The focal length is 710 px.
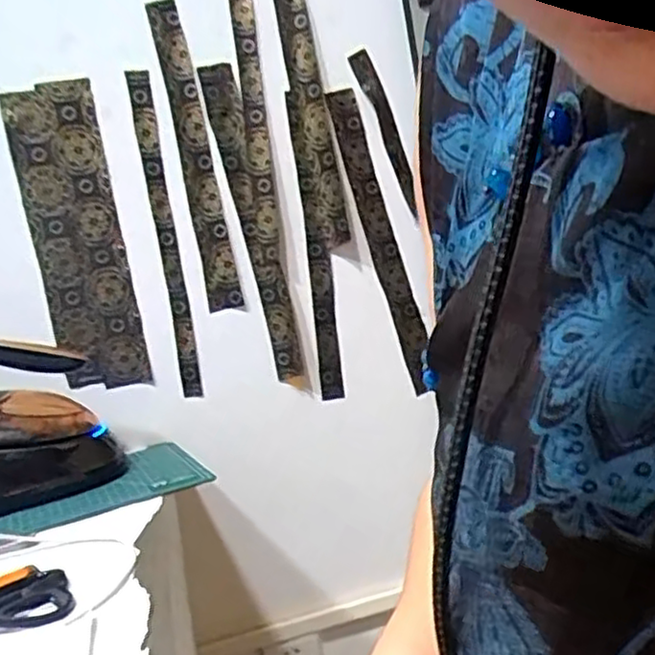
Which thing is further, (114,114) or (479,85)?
(114,114)

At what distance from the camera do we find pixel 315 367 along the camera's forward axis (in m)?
1.04

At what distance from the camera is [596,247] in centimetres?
15.4

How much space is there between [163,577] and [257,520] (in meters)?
0.50

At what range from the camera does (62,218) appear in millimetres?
968

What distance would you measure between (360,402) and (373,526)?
0.631ft

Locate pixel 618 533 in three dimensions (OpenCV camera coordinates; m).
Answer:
(0.060, 0.043, 0.145)

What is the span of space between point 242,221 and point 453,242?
0.81m

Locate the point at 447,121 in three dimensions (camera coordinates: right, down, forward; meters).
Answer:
(0.043, -0.073, 0.256)

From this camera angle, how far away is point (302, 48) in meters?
1.03

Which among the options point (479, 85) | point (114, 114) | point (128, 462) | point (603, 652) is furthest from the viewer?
point (114, 114)

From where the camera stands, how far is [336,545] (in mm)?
1061

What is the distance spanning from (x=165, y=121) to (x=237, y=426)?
17.24 inches

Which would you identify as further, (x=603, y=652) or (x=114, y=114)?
(x=114, y=114)

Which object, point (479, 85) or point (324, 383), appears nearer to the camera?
point (479, 85)

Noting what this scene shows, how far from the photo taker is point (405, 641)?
26.4 centimetres

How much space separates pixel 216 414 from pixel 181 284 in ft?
0.63

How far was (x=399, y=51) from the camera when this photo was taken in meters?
1.06

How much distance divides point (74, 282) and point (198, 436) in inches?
10.70

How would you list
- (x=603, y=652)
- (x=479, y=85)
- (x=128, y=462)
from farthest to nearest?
(x=128, y=462)
(x=479, y=85)
(x=603, y=652)

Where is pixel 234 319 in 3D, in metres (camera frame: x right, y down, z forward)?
(-0.133, -0.011, 1.013)

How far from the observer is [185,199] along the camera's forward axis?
995mm

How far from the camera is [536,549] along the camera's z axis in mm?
164
